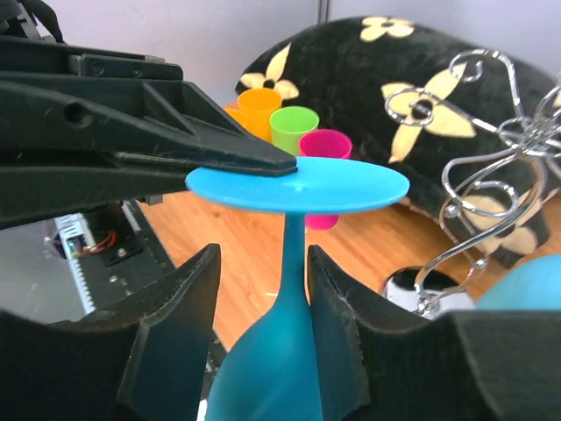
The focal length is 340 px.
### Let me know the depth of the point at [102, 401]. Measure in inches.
Approx. 2.2 inches.

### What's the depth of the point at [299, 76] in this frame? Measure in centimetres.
Approx. 70.9 centimetres.

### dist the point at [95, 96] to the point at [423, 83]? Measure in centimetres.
Approx. 52.7 centimetres.

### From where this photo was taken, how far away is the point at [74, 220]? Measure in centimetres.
Approx. 66.1 centimetres.

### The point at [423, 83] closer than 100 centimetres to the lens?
Yes.

